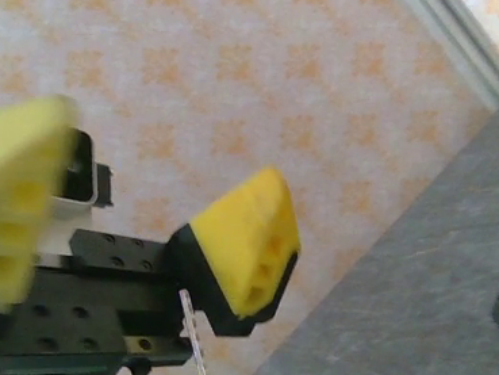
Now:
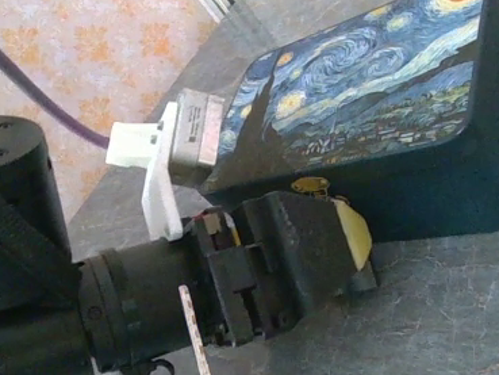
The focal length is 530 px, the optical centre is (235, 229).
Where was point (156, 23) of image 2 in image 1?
[425, 110]
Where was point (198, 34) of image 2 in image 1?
[468, 120]
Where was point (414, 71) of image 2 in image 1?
out of view
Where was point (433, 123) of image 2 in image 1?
out of view
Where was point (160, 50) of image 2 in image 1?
[426, 136]
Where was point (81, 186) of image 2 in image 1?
[333, 264]
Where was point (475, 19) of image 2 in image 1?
out of view
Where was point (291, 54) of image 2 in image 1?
out of view
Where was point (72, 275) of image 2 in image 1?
moved
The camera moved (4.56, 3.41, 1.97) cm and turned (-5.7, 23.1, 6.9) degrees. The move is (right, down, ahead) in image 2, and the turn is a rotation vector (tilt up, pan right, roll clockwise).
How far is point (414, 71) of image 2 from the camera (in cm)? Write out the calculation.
Same point in image 1: out of view, so can't triangulate
Estimated depth ≈ 26.8 cm
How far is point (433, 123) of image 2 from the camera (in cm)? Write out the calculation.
Same point in image 1: out of view, so can't triangulate
Estimated depth ≈ 23.8 cm
